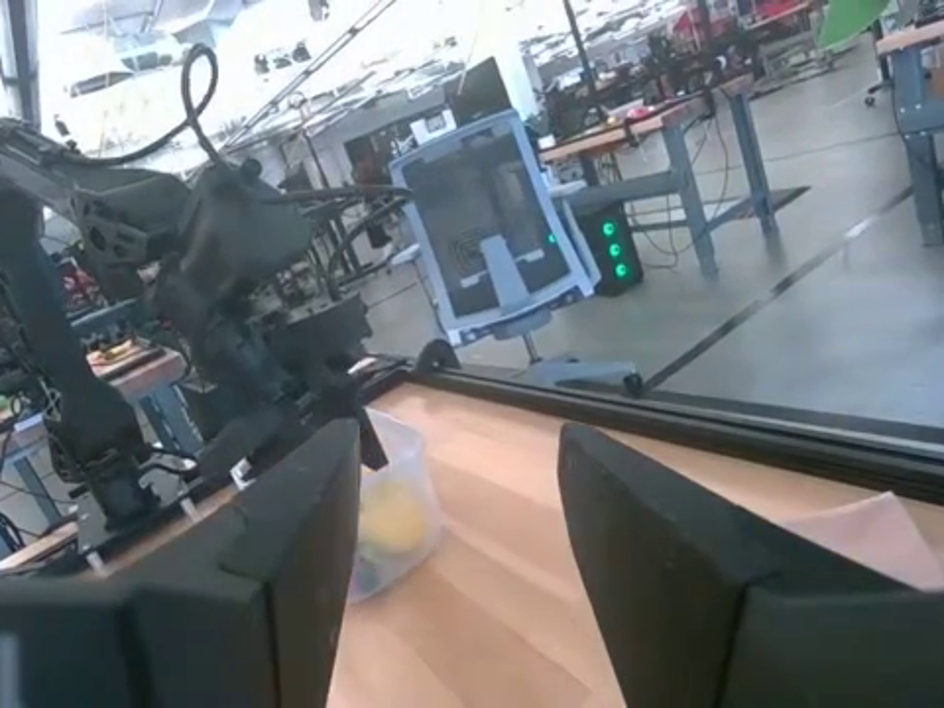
distance left right from fingers to the container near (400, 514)? -> Left 15 millimetres
Relative to the claw's center line in the wrist camera, how far up or down is the container? -> Down 206 millimetres
Tell me the distance from the viewpoint to the container. -> 439 millimetres
